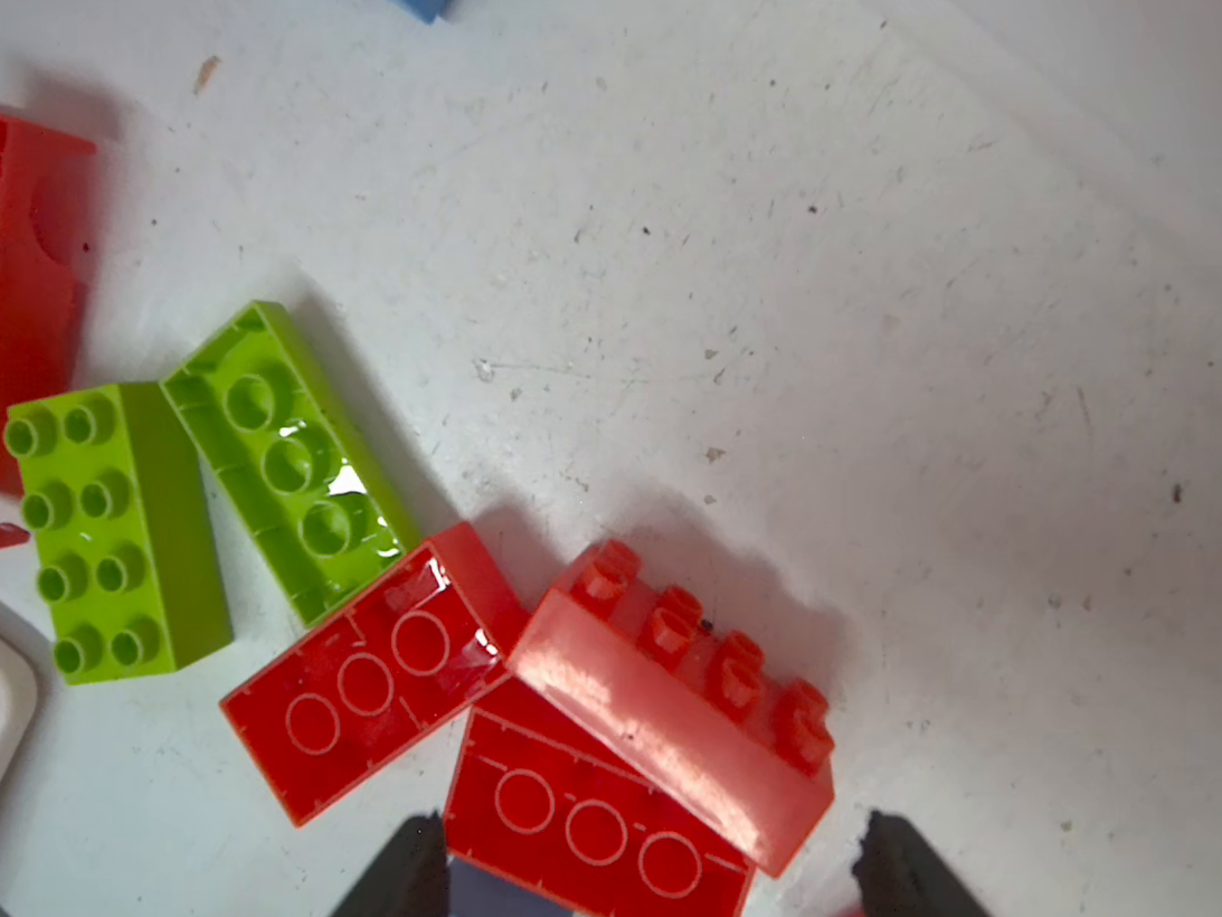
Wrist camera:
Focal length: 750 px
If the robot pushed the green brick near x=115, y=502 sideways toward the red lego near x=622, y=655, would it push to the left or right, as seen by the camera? right
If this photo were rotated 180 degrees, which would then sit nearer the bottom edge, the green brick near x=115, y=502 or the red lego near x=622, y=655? the green brick
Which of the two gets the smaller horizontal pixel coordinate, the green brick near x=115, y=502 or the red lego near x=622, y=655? the green brick
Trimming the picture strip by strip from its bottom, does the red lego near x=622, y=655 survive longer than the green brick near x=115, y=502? no
